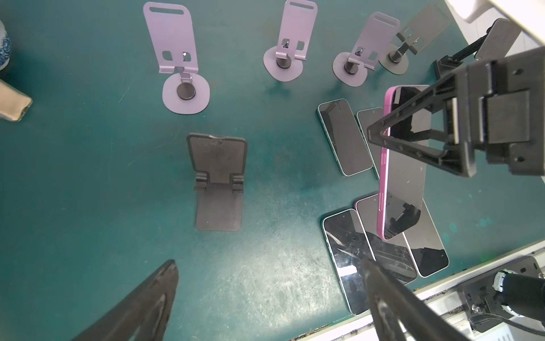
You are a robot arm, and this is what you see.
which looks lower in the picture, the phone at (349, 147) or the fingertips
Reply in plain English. In the picture, the fingertips appear lower than the phone at (349, 147).
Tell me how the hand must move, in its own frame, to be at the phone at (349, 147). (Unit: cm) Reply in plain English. The TCP reaches the phone at (349, 147) after a tool-frame translation of 16.6 centimeters right, 5.9 centimeters down and 29.6 centimeters forward.
